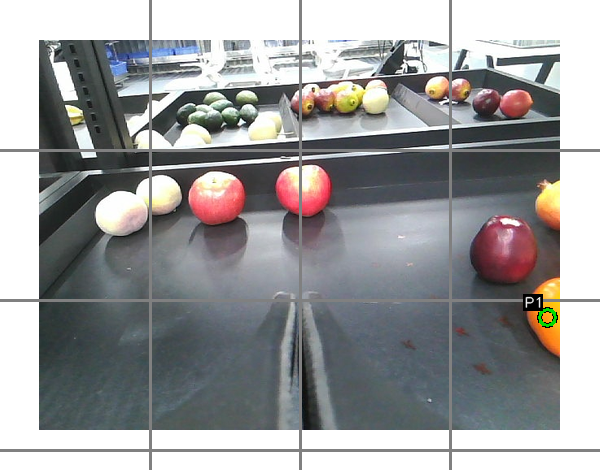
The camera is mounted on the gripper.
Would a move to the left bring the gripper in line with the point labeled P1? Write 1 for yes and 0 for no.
0
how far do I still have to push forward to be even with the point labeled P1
0.242 meters
